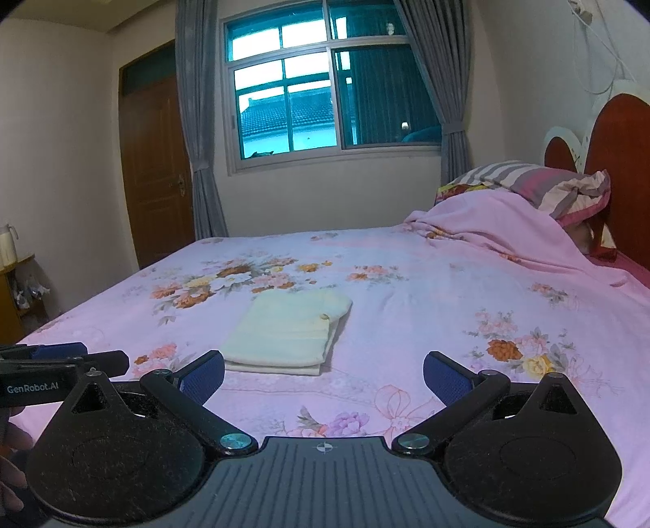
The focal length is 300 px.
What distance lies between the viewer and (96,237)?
211.1cm

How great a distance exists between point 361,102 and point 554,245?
1773mm

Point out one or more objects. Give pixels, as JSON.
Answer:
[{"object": "side table", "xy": [11, 292]}]

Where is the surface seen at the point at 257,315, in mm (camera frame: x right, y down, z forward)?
(-139, 74, 623)

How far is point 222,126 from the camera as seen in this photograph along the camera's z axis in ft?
6.804

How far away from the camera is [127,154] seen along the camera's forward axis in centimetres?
221.7

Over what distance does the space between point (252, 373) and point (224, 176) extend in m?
2.093

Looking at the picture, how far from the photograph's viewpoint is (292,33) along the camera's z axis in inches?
71.56

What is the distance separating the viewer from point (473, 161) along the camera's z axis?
1.819m

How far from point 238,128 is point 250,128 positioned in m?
0.098

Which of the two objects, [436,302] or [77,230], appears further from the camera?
[77,230]

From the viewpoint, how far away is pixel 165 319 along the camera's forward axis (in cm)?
67.8

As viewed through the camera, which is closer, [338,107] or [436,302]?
[436,302]

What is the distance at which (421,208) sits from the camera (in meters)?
2.017

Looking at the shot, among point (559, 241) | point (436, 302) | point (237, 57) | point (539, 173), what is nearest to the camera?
point (436, 302)

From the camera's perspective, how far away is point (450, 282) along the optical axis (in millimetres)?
704

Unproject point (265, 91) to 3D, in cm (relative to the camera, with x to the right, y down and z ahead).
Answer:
(-46.3, -148.6, 202.5)

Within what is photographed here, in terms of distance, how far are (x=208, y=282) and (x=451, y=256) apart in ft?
2.473
